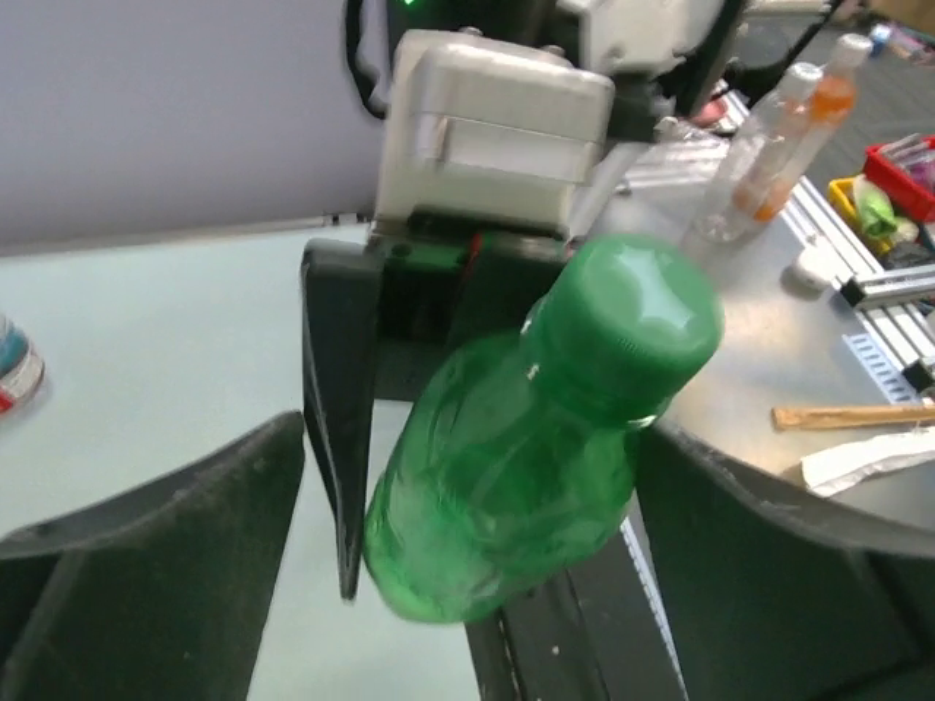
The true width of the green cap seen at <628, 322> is 2.7 cm.
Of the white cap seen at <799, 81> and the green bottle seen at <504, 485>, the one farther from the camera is the white cap.
